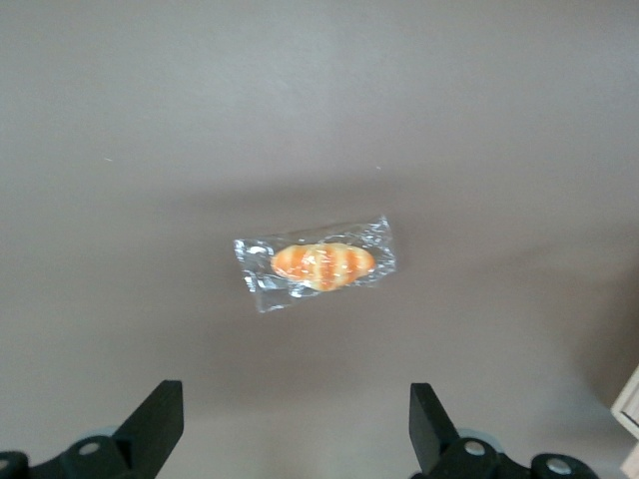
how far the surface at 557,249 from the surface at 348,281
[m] About 0.310 m apart.
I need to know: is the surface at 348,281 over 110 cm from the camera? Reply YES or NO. NO.
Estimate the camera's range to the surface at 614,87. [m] 0.499 m from the camera.
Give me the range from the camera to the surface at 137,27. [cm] The surface at 137,27 sits about 43.8 cm away.
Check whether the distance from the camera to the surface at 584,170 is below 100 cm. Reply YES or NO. YES.
